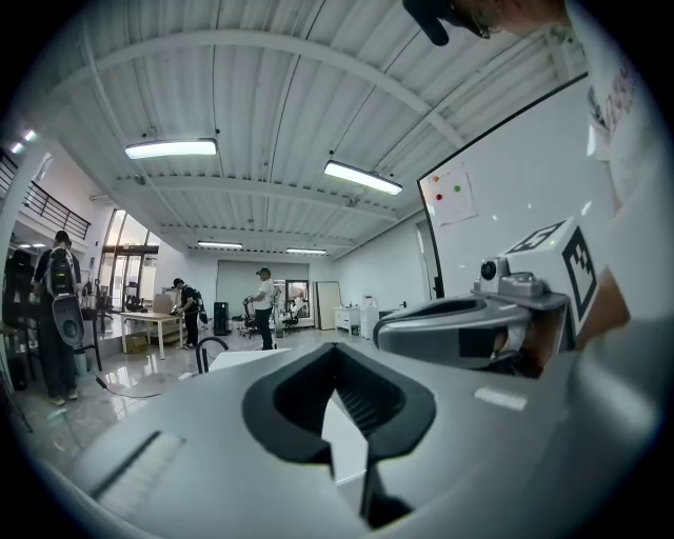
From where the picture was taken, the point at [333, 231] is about 405.6 cm away.
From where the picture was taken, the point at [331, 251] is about 485.5 cm away.
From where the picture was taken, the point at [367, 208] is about 288.3 cm away.
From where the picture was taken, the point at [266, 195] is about 213.5 cm away.
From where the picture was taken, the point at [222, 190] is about 185.0 cm away.
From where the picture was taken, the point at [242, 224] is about 331.7 cm away.
